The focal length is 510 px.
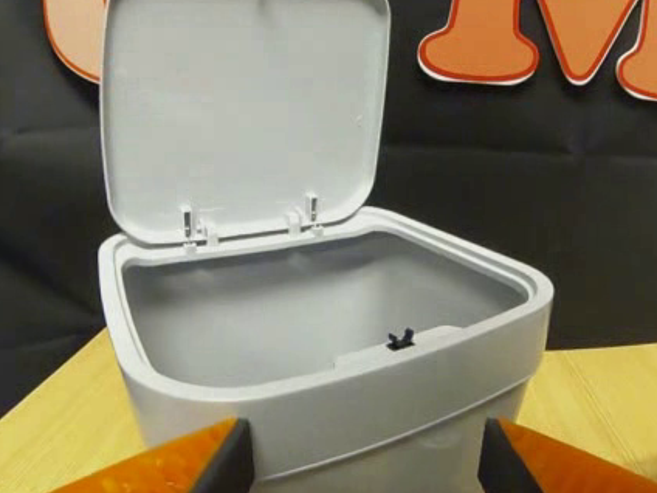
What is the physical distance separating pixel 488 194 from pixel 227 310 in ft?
1.01

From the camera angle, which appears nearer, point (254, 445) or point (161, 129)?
point (254, 445)

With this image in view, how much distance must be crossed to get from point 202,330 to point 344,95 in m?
0.23

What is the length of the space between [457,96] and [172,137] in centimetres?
29.3

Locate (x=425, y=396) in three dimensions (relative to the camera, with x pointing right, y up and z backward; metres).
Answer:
(0.038, -0.069, -0.189)

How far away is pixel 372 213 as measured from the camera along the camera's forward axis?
1.299ft

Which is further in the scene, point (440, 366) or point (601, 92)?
point (601, 92)

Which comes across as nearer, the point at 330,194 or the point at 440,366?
the point at 440,366

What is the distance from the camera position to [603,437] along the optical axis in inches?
17.39

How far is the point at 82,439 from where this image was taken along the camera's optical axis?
1.462 feet

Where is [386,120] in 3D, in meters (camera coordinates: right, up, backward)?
(0.058, 0.145, -0.484)

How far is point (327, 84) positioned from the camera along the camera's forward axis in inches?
13.44

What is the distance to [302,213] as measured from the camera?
1.236ft

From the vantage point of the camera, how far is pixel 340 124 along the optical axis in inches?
14.19

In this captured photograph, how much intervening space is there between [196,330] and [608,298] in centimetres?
49.9

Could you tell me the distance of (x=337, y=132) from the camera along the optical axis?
0.36 metres

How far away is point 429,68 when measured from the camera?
447 millimetres
